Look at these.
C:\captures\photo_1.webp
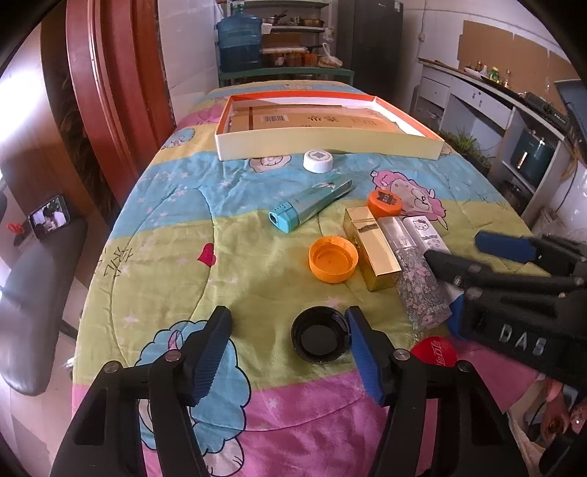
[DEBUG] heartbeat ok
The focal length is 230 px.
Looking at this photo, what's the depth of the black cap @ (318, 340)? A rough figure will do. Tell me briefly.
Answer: Depth: 11 cm.
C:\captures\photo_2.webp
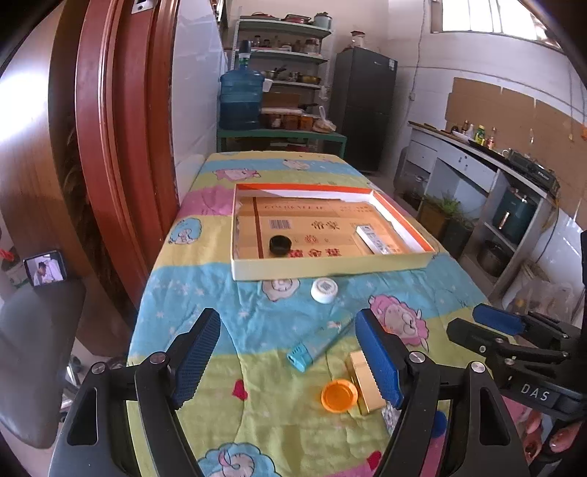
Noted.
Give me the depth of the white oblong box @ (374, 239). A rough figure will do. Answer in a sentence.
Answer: Its depth is about 34 cm.
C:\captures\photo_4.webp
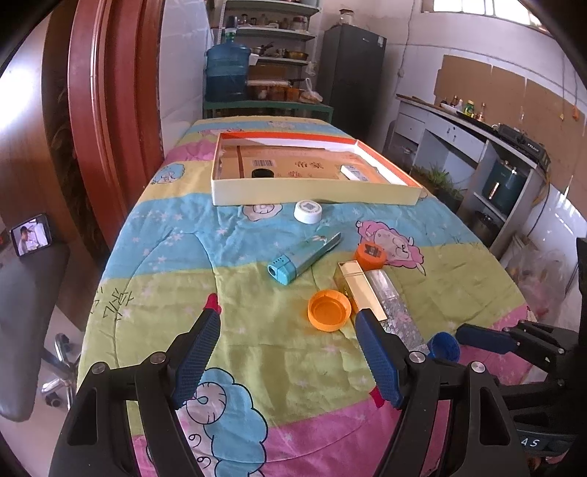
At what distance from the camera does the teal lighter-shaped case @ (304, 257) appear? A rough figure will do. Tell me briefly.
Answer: About 19 cm.
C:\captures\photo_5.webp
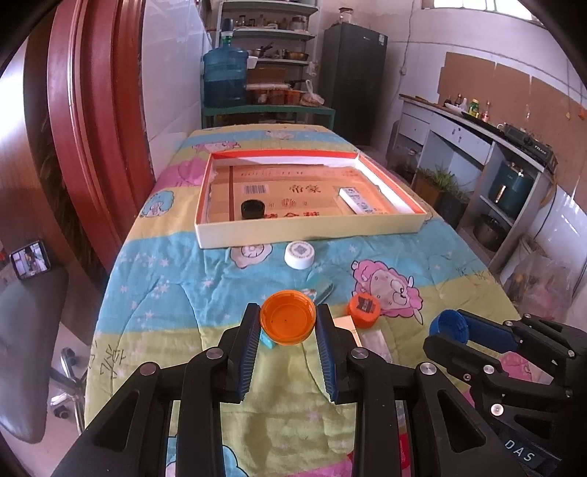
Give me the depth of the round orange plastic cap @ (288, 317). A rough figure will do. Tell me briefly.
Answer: Close to 12 cm.
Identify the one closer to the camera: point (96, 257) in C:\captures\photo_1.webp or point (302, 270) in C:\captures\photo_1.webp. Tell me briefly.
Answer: Point (302, 270) in C:\captures\photo_1.webp.
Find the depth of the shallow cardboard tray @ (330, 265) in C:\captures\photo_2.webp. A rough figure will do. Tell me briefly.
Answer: Depth: 27 cm.
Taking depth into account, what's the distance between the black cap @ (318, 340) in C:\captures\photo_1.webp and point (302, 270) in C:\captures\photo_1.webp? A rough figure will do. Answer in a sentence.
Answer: I get 5 cm.
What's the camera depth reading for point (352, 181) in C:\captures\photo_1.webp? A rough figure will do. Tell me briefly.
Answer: Around 21 cm.
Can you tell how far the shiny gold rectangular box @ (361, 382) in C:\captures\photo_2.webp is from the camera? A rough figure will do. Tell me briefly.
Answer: 16 cm.
